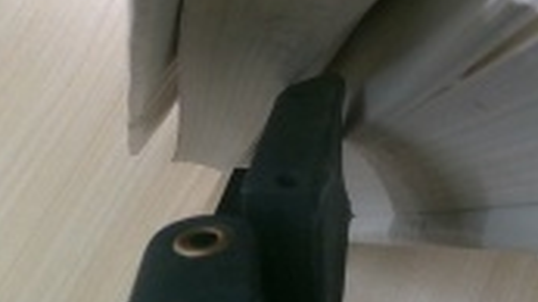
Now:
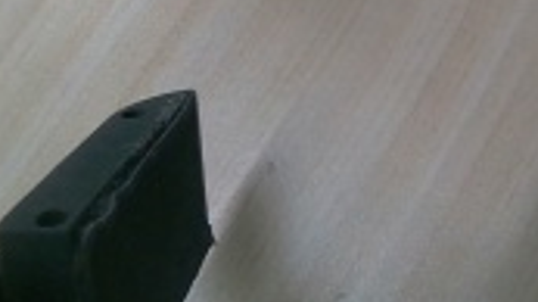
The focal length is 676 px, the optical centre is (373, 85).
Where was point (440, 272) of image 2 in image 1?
out of view
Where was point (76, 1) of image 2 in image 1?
hidden
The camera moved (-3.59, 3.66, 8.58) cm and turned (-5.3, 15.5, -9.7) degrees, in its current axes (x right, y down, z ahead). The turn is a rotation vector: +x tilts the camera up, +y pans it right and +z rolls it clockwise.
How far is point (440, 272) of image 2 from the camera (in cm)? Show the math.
In image 1: out of view, so can't triangulate
Depth by eye ≈ 10.9 cm
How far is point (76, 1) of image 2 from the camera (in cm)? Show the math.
In image 1: hidden, so can't triangulate
Depth by eye ≈ 13.3 cm
